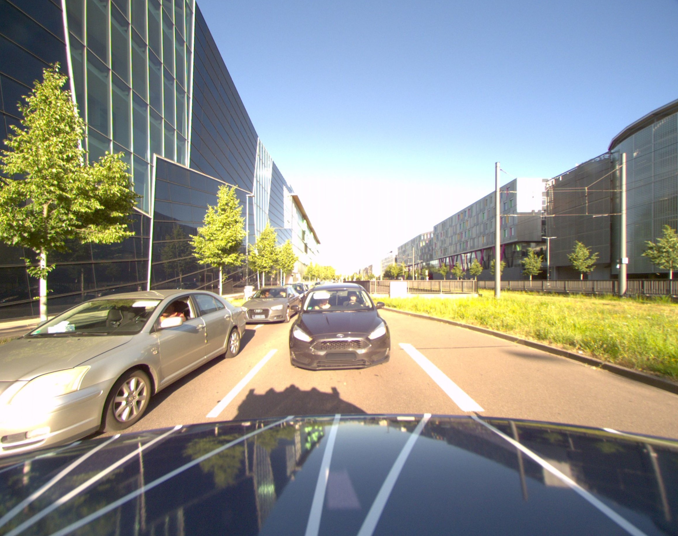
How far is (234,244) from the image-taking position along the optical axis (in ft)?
51.6

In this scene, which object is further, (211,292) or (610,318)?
(211,292)

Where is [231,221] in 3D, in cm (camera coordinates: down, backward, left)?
(-280, -1631, 655)

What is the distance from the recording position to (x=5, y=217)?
19.0 ft

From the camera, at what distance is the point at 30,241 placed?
250 inches

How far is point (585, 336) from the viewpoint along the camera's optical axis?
6.74 meters

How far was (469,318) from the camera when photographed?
929 cm

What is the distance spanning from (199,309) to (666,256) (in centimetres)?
4433

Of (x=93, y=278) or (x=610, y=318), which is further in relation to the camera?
(x=93, y=278)

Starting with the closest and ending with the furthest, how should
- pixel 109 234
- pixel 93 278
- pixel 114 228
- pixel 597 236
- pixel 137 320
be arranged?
pixel 137 320, pixel 114 228, pixel 109 234, pixel 93 278, pixel 597 236

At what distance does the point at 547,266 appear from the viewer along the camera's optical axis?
197 ft

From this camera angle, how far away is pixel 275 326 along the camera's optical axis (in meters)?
9.93

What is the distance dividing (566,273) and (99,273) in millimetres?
75624

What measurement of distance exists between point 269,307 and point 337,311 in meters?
3.40

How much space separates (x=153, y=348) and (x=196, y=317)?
1.92 meters

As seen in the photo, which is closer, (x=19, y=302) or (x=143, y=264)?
(x=19, y=302)

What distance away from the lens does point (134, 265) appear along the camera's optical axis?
15.4 meters

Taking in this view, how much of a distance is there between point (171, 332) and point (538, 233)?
85.3 m

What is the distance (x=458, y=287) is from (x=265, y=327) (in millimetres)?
18677

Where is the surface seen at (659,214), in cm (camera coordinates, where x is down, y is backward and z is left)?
(-727, -3746, -4465)

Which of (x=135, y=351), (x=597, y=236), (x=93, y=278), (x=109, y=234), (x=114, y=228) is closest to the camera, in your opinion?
(x=135, y=351)

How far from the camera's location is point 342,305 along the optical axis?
7.34m

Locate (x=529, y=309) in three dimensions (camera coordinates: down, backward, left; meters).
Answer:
(1.84, -11.42, -8.26)
